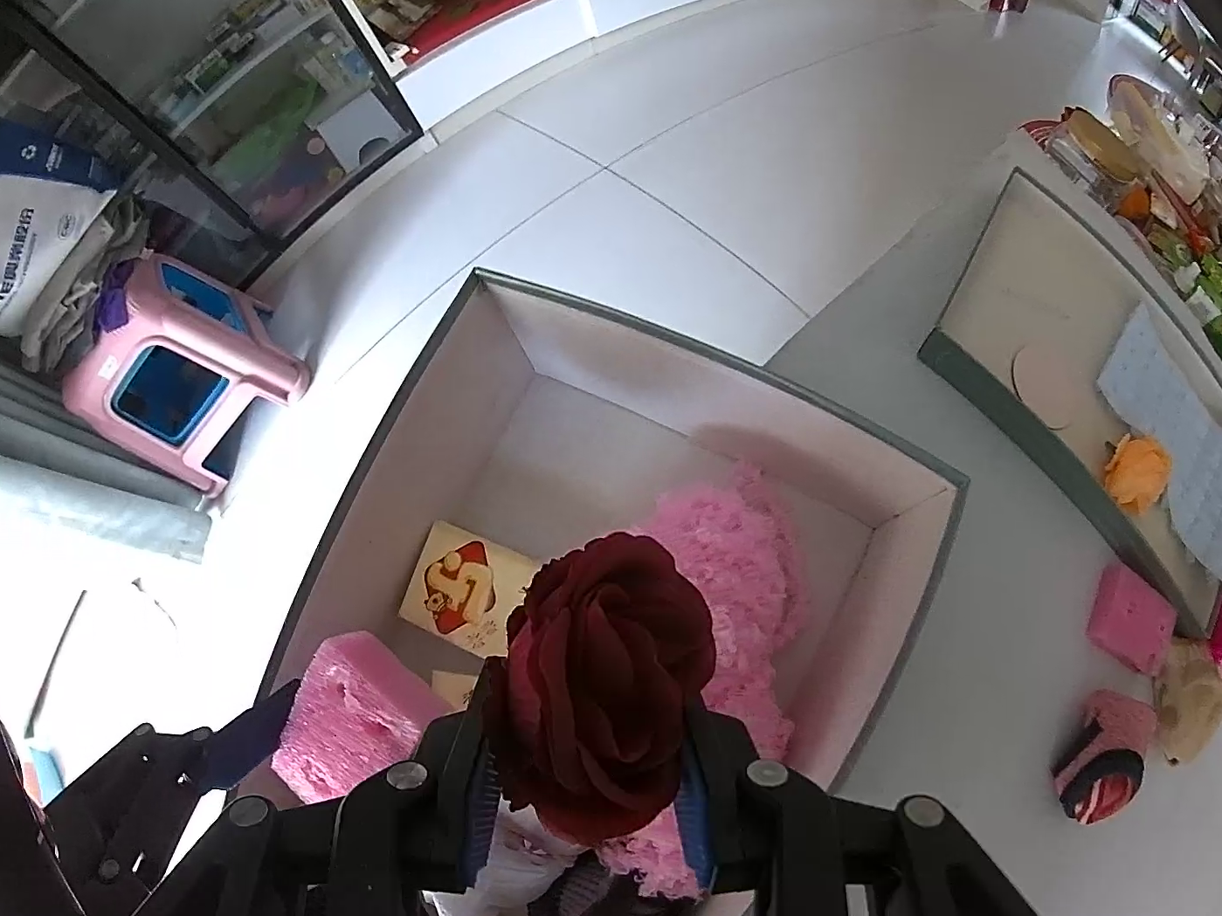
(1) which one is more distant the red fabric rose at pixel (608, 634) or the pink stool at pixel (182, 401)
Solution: pink stool
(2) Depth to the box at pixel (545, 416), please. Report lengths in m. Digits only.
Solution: 0.261
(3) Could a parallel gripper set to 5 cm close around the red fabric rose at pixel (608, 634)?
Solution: Yes
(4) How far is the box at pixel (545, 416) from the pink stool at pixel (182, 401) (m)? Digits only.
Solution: 1.192
